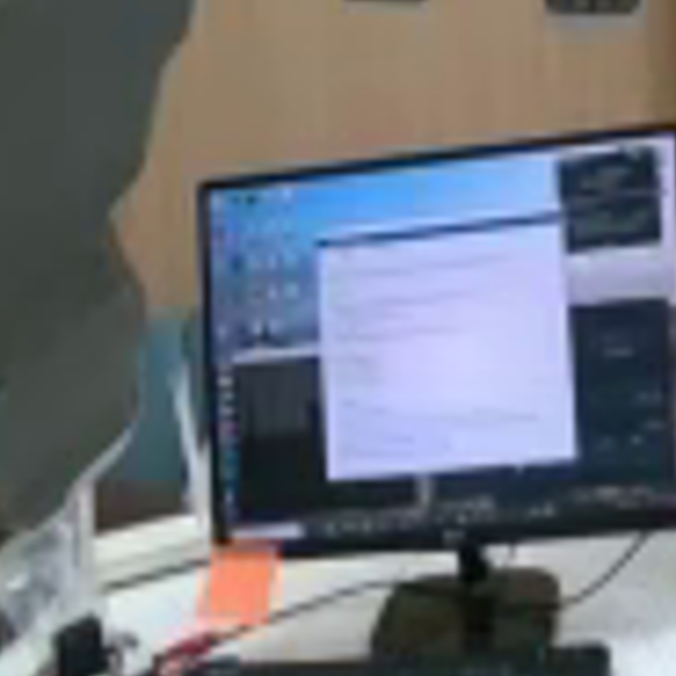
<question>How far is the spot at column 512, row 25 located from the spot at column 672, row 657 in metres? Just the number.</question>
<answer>1.95</answer>
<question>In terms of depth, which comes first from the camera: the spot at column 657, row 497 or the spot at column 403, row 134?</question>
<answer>spot at column 657, row 497</answer>
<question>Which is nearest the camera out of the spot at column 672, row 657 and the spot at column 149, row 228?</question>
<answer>spot at column 672, row 657</answer>
